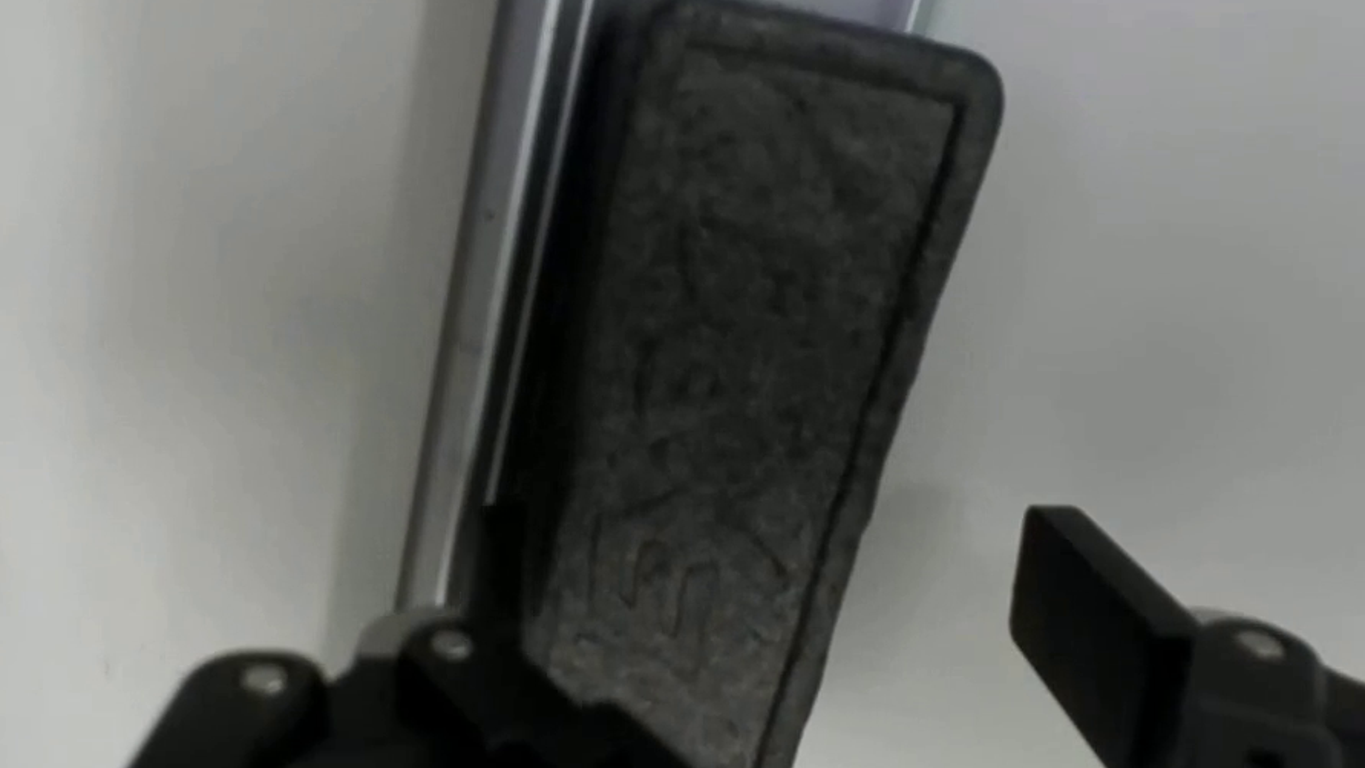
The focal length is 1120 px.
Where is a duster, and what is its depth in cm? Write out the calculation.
Location: (757, 342)
Edges: (530, 324), (891, 441)
Span in pixels = sqrt((891 - 530)^2 + (441 - 324)^2) = 379 px
Real span ≈ 5.5 cm
Depth = focal length * real span / span in pixels = 1120 * 5.5 / 379 = 16.3 cm
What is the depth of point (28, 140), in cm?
31.9
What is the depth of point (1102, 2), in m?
0.176
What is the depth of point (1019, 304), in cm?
19.2
